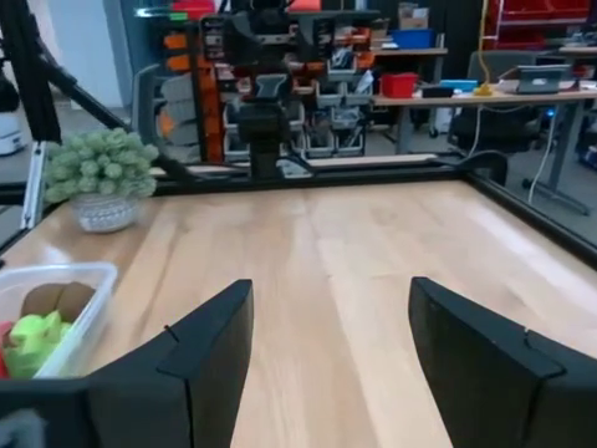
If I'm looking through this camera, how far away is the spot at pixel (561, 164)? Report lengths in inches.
114.6
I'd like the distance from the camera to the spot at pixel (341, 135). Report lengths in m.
2.396
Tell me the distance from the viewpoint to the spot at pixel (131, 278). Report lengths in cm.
46.5
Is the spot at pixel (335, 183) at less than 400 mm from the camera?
No
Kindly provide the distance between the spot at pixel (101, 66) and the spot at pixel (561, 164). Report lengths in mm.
4631
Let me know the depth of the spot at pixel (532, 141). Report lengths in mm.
2899
